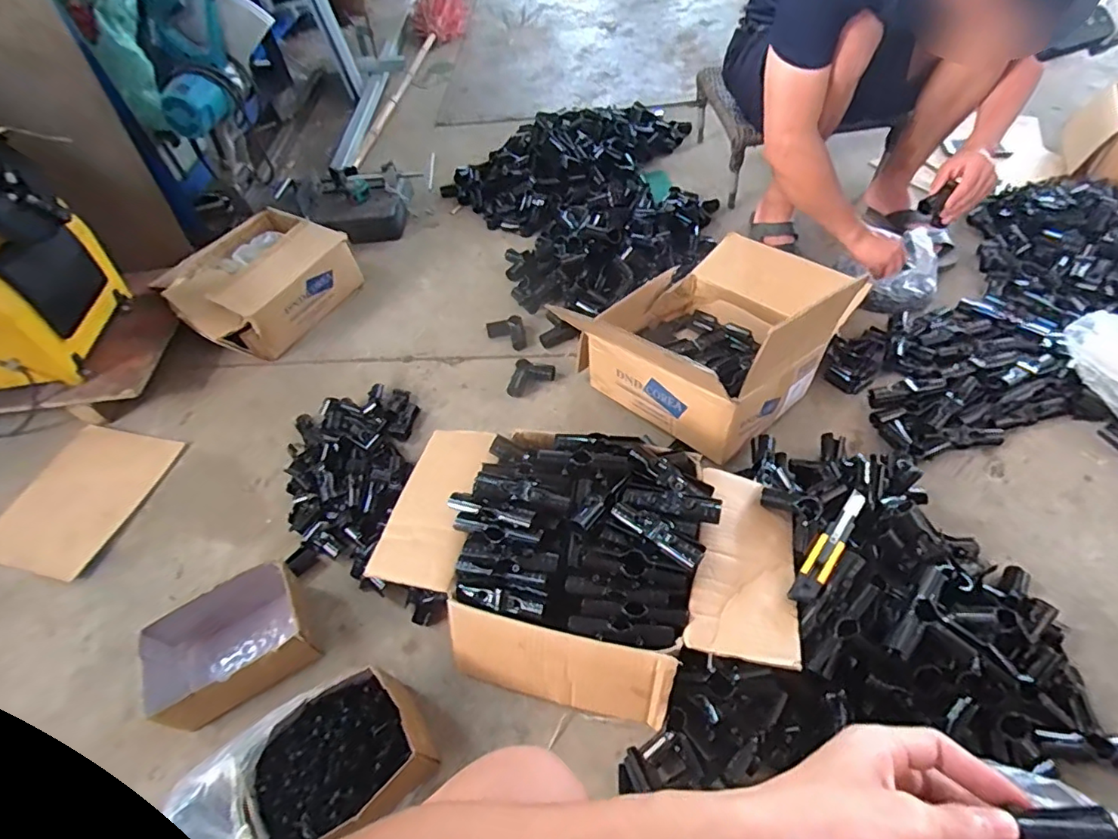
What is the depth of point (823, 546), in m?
0.739
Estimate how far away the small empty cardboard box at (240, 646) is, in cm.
80.7
